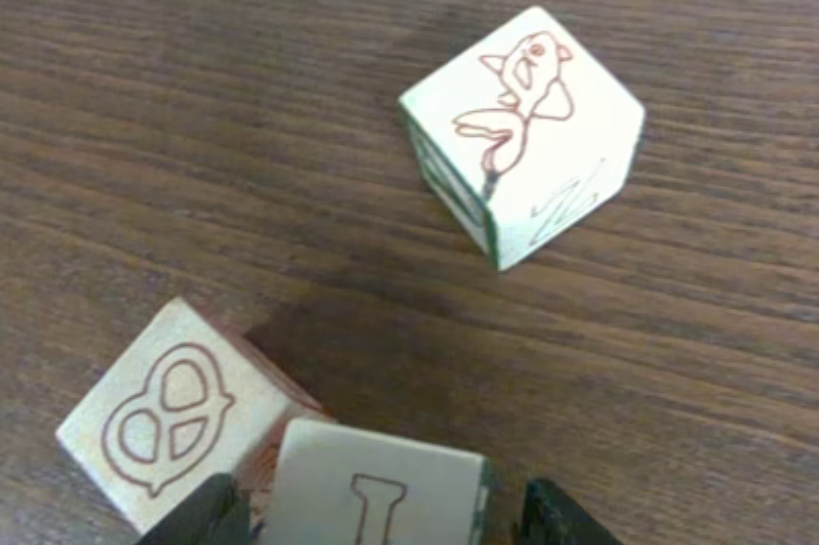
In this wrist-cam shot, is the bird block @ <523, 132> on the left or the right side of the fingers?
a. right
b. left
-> a
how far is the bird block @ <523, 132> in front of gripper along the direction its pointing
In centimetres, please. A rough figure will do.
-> 4cm
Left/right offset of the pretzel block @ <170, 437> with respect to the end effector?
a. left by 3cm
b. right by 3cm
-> a
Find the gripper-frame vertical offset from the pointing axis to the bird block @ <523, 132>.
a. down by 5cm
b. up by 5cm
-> b
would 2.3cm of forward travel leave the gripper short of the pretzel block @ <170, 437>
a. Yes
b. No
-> b
